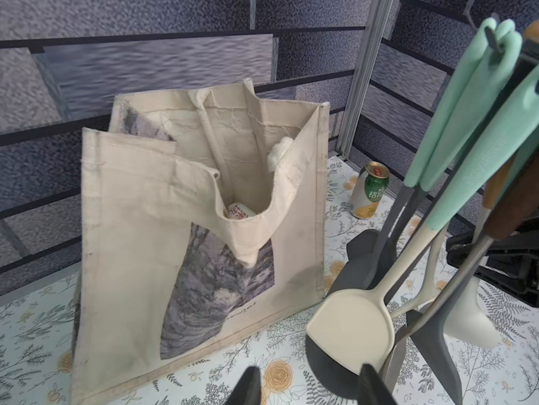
> left or right for the kitchen utensil rack @ (328, 381)
The kitchen utensil rack @ (328, 381)? right.
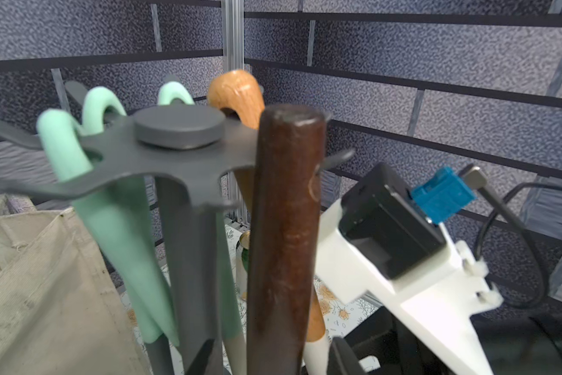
> left or right for the kitchen utensil rack @ (180, 131)
The kitchen utensil rack @ (180, 131)? left.
